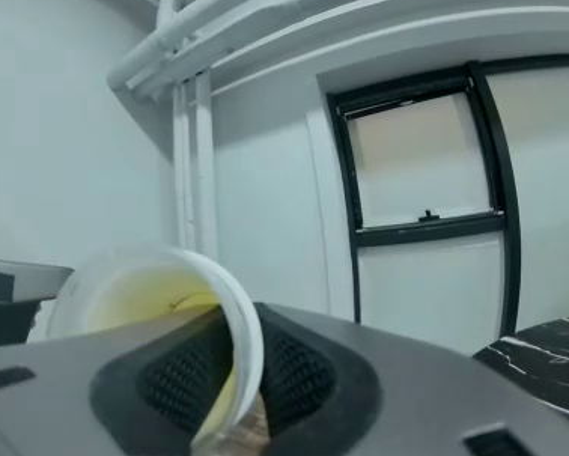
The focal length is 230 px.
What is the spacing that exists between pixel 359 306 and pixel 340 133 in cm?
105.2

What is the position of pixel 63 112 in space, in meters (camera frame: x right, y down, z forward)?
(-1.153, -0.582, 0.745)

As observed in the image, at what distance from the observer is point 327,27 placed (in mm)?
952

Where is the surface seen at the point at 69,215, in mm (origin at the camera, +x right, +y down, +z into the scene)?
(-1061, -20, 831)

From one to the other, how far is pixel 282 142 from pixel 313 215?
429 millimetres

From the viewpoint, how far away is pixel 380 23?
903 millimetres

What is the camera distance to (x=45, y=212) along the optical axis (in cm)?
71.5

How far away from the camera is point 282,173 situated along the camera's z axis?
1.184 m

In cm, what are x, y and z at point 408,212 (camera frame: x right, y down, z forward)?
(72.3, -7.0, 128.1)

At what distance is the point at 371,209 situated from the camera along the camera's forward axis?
4.441 ft

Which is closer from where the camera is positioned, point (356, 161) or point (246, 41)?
point (246, 41)

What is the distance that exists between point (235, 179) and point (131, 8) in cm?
170.1

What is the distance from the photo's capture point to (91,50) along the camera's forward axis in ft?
2.670

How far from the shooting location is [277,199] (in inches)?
47.47

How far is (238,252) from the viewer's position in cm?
131.6

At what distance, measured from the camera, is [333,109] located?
130.0 cm

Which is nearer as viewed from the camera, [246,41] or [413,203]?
[246,41]

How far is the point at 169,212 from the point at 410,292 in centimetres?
161.7

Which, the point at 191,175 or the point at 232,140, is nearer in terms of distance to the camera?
the point at 191,175

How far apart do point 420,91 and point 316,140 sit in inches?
28.94

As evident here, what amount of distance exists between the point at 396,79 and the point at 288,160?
0.856 metres
